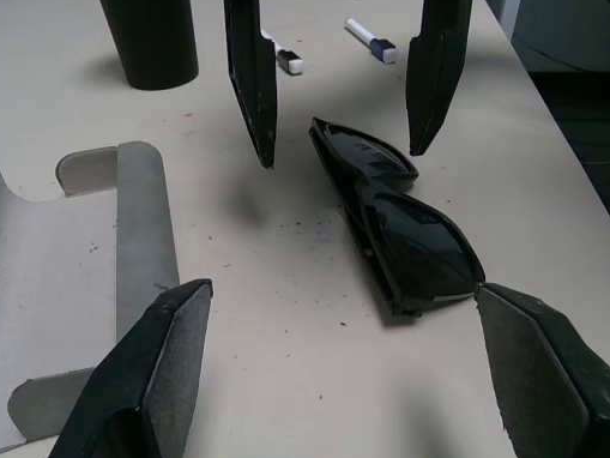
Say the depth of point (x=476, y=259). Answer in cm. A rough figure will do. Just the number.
20
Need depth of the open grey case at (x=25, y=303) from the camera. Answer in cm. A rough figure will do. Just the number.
20
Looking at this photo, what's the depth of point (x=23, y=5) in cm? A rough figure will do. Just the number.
64
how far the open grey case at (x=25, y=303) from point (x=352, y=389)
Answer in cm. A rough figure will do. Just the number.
15
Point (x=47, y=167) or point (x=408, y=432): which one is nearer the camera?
point (x=408, y=432)
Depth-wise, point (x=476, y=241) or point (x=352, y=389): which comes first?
point (x=352, y=389)
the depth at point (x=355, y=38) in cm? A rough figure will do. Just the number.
45
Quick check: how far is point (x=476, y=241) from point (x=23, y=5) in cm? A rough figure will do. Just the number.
71
